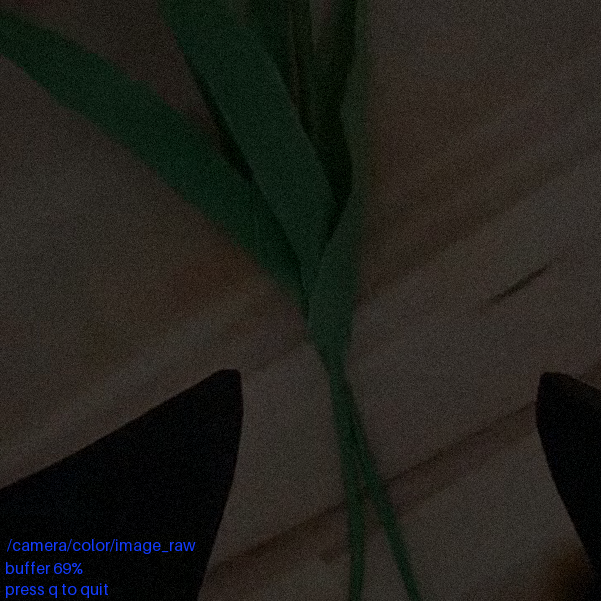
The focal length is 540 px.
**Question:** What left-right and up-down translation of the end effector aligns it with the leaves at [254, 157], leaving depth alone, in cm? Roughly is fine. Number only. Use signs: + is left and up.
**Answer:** [+3, +4]

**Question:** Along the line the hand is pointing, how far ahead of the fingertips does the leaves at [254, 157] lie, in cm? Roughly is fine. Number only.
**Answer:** 5

